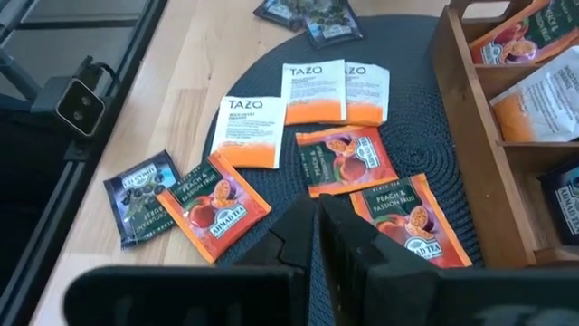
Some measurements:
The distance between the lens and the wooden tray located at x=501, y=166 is 19.7 cm.
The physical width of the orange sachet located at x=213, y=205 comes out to 6.4 cm.
